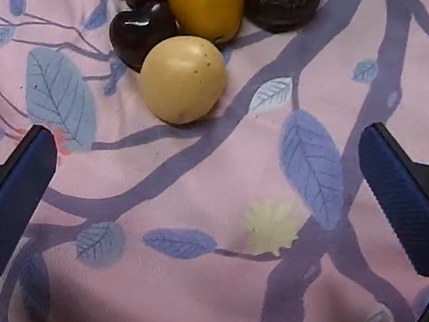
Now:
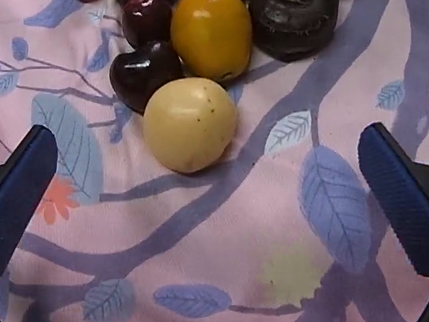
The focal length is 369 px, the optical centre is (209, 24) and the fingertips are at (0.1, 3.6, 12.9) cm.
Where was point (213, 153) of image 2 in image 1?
[204, 106]
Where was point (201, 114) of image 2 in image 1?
[198, 67]
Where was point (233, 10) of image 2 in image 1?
out of view
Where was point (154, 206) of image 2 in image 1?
[145, 154]
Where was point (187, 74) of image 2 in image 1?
[183, 34]
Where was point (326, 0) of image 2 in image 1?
out of view
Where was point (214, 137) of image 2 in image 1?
[207, 91]
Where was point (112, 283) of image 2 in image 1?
[102, 226]
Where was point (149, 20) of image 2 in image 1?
out of view
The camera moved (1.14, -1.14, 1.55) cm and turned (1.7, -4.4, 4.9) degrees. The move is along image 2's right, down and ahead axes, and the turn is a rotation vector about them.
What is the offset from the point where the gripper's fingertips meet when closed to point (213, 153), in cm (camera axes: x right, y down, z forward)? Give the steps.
Same point in image 1: (204, 106)
Lens distortion: too large to triangulate
Depth by eye ≈ 13.7 cm
Right of the camera ≈ 0.1 cm
Down from the camera ≈ 5.0 cm
From the fingertips = (right, down, depth) - fingertips = (0.1, 5.0, 13.7) - (0.1, 3.6, 12.9) = (0.0, 1.4, 0.8) cm
Between the fingers? maybe
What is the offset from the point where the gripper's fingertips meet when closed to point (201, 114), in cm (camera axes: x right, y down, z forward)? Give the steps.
Same point in image 1: (198, 67)
Lens distortion: too large to triangulate
Depth by eye ≈ 13.4 cm
Right of the camera = (x - centre x) * depth / focal length = (201 - 209) * 13.4 / 369 = -0.3 cm
Down from the camera = (y - centre y) * depth / focal length = (114 - 24) * 13.4 / 369 = 3.3 cm
From the fingertips = (right, down, depth) - fingertips = (-0.3, 3.3, 13.4) - (0.1, 3.6, 12.9) = (-0.4, -0.3, 0.5) cm
Between the fingers? maybe
